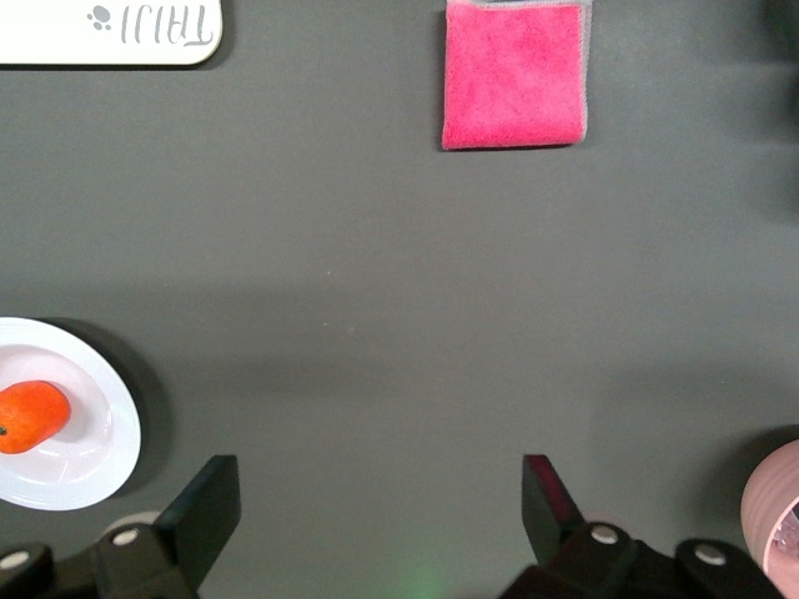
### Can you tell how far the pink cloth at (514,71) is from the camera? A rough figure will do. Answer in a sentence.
The camera is separated from the pink cloth at (514,71) by 40 cm.

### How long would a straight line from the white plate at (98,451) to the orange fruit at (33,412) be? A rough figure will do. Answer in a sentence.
The direct distance between the white plate at (98,451) and the orange fruit at (33,412) works out to 7 cm.

